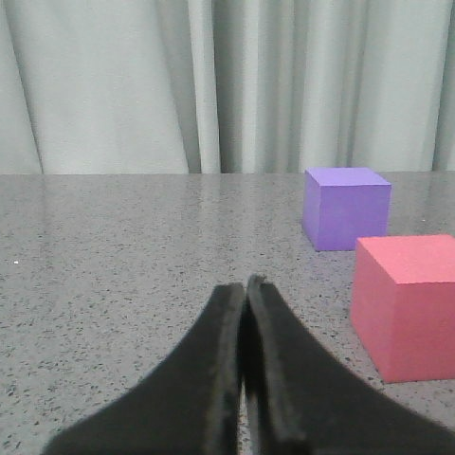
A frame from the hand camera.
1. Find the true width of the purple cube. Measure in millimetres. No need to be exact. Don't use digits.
Seventy-eight millimetres
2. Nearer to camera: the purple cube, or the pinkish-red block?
The pinkish-red block
